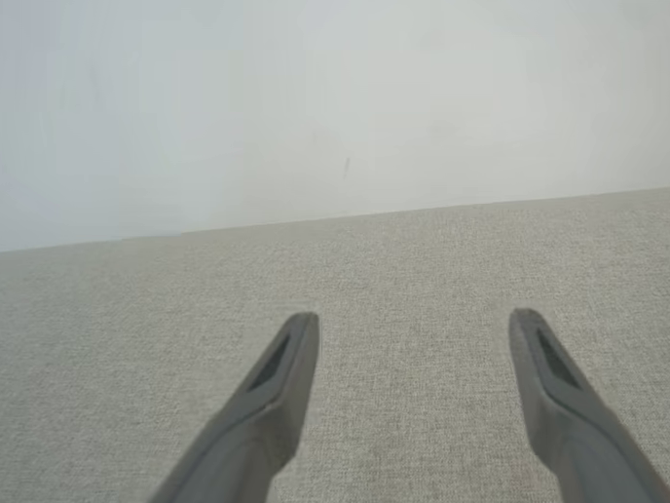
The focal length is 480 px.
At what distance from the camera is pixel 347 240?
0.39 meters

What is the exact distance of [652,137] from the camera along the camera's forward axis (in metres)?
0.52

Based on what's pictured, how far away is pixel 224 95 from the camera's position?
62.2 centimetres

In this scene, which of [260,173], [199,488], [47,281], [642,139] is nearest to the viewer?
[199,488]

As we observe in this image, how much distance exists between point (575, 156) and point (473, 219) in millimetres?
250

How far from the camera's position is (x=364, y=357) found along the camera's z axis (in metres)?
0.25

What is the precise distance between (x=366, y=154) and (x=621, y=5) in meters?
0.32

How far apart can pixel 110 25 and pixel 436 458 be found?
61.7cm

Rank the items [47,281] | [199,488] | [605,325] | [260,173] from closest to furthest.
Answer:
[199,488] < [605,325] < [47,281] < [260,173]

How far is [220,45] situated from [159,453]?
498 millimetres

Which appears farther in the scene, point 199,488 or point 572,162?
point 572,162

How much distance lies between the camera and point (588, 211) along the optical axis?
0.37 metres

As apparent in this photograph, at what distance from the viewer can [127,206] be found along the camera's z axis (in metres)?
0.71

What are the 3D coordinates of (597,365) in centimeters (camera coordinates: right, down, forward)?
(12.5, 5.3, 20.8)

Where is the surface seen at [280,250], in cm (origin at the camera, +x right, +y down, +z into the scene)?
(-4.0, 0.0, 39.1)

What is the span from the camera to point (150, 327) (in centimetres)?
31.0

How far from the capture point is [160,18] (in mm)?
605

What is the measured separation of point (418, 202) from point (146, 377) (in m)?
0.43

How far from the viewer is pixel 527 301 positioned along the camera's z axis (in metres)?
0.26

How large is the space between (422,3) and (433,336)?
41.8 centimetres

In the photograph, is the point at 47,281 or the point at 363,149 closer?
the point at 47,281

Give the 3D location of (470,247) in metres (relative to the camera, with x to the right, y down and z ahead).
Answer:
(0.098, -0.004, 0.339)
